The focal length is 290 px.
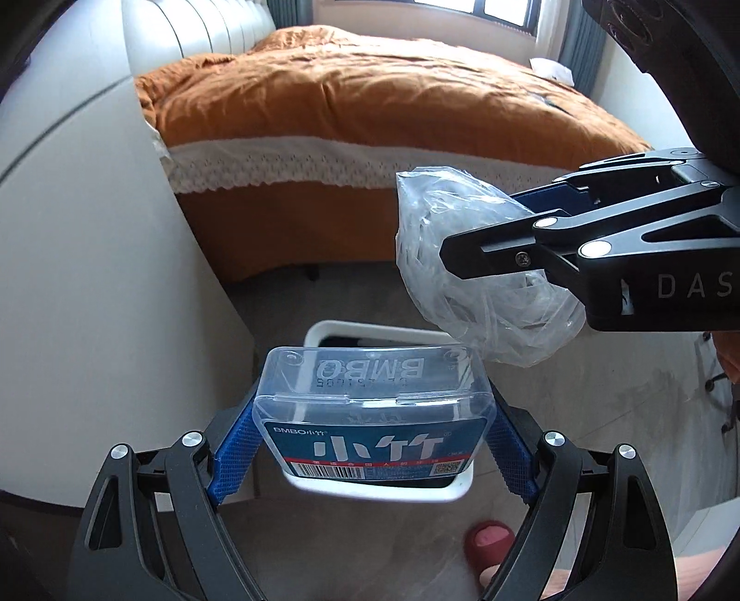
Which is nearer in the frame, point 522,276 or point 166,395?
point 522,276

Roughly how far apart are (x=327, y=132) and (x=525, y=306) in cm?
39.2

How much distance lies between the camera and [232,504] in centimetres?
43.9

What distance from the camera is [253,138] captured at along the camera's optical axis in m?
0.344

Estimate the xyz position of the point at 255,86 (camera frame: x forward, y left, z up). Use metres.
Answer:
(0.317, 0.180, 0.348)

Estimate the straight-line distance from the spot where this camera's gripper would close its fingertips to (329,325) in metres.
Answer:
0.229

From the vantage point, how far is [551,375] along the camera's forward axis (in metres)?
0.630

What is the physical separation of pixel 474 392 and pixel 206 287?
378mm

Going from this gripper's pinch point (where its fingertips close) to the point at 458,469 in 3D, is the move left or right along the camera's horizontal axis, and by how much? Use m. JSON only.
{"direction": "right", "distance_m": 0.036}

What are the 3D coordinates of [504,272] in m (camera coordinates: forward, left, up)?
(0.083, -0.043, 0.012)

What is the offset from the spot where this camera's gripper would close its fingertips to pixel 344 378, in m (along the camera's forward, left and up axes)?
(-0.039, 0.008, 0.012)

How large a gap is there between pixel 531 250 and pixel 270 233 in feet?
1.688

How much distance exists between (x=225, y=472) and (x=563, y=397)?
0.789m

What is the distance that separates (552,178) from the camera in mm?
430

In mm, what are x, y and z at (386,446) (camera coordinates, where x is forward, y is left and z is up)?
(87, -5, -46)

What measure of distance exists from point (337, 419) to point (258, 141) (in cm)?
42.1

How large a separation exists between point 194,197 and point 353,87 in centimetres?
31.2

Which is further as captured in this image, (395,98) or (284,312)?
(284,312)

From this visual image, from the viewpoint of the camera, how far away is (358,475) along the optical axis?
101 millimetres

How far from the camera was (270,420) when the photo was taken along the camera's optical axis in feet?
0.269

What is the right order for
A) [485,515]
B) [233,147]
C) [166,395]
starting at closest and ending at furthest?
[166,395] → [233,147] → [485,515]

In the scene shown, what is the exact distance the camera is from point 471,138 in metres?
0.385

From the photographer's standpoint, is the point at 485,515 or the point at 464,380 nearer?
the point at 464,380

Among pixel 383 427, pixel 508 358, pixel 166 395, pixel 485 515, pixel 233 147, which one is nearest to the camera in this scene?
pixel 383 427

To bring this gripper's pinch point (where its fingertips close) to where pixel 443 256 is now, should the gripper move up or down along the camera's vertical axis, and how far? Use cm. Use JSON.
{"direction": "up", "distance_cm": 5.3}

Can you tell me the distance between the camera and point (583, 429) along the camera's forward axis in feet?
1.803

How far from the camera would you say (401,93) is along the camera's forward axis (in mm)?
349
